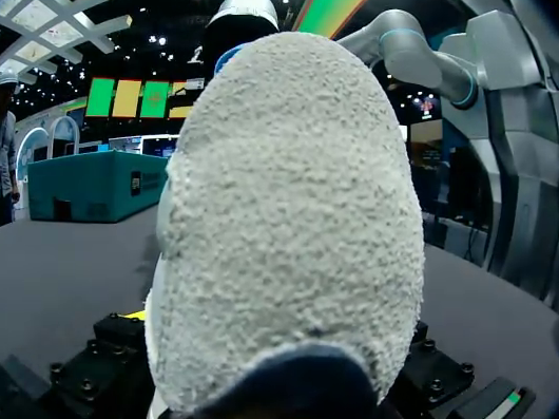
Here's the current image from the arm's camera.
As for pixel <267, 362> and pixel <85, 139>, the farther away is pixel <85, 139>.
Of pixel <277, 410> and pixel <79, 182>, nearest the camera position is pixel <277, 410>.
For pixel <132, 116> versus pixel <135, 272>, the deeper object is pixel <132, 116>.
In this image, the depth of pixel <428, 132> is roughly 3.551 meters.
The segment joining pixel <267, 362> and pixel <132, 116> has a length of 5.589 meters.
